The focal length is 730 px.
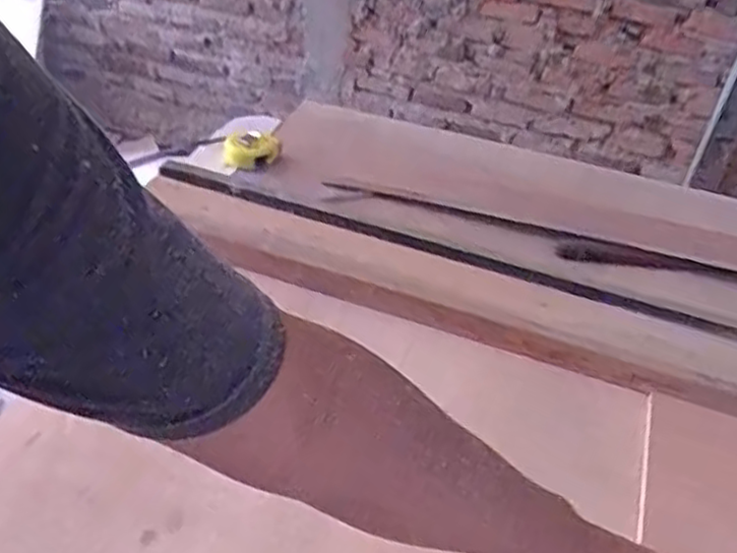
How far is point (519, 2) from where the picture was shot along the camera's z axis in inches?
56.77

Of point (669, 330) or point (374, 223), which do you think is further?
point (374, 223)

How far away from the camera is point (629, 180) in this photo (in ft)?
3.247

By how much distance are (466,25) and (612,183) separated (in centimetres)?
67.0

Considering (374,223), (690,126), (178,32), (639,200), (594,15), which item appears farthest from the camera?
(178,32)

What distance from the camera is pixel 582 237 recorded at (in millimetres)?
865

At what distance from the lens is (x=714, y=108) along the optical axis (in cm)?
152.0

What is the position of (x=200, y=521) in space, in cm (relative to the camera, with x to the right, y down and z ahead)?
(-13.3, 19.5, 58.2)

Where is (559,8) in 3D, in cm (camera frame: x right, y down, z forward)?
(37.7, -52.8, 144.4)

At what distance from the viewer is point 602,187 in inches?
38.29

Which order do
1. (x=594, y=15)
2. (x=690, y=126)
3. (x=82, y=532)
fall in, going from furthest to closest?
(x=690, y=126) → (x=594, y=15) → (x=82, y=532)

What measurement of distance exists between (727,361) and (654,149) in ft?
3.447

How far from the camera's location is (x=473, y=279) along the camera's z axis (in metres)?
0.784

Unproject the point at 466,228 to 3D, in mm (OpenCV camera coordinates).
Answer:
(118, -58, 882)

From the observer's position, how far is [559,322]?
0.741 metres

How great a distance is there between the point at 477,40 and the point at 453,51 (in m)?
0.061

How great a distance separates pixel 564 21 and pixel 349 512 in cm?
133.3

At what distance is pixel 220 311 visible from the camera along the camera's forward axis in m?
0.314

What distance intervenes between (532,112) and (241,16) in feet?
2.340

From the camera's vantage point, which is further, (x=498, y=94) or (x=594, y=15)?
(x=498, y=94)

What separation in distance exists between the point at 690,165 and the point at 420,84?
63.5 centimetres

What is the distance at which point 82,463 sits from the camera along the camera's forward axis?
1.999 ft

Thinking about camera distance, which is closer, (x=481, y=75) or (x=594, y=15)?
(x=594, y=15)
